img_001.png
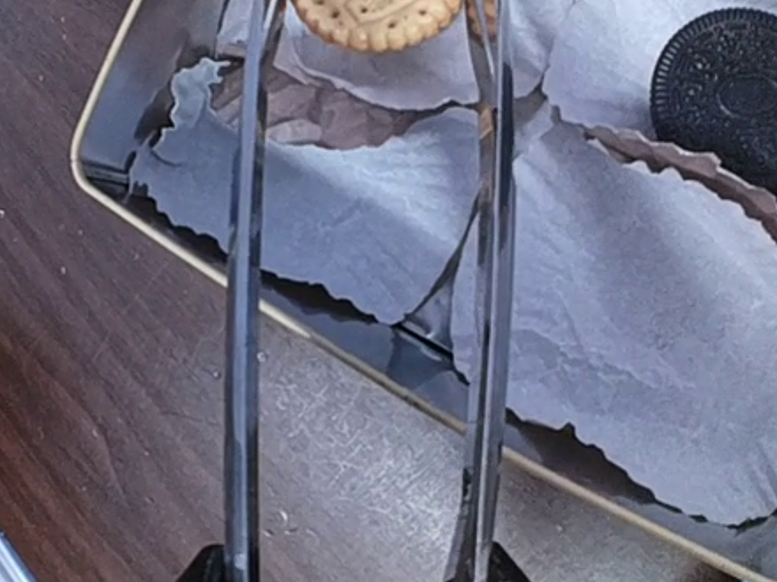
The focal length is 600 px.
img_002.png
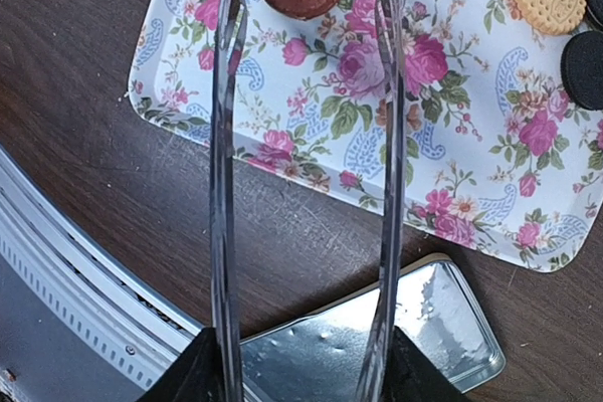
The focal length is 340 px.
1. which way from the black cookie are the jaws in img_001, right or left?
left
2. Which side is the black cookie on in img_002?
right
